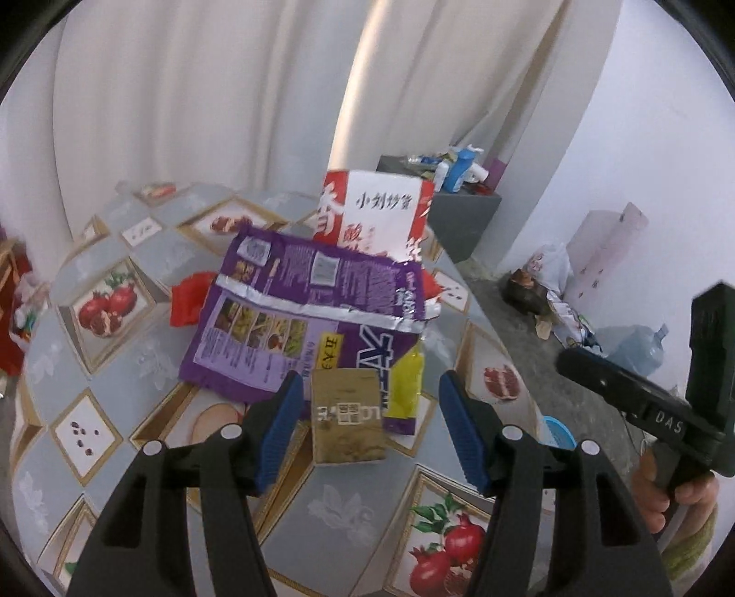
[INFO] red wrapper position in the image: (189, 299)
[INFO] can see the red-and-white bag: yes
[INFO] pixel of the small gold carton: (347, 423)
